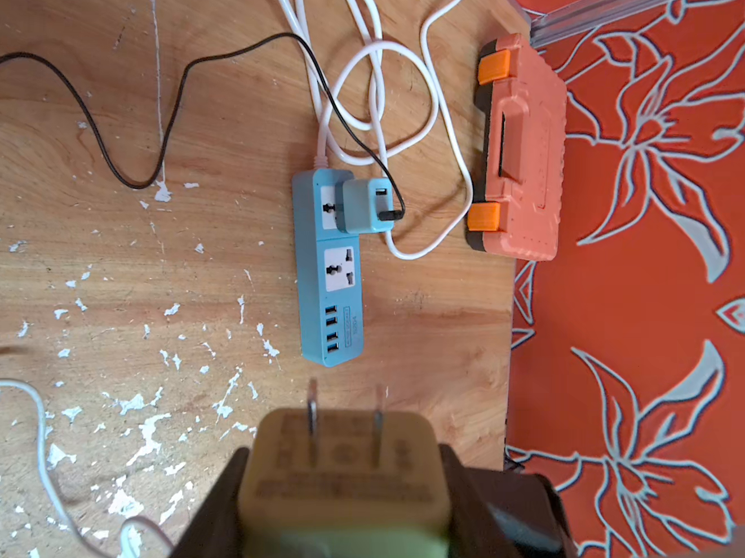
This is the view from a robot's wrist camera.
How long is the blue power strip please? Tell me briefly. 15.8 centimeters end to end.
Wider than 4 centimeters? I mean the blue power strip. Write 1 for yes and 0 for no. 1
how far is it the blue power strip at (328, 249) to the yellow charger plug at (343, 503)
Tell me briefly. About 25.6 centimeters, straight-line.
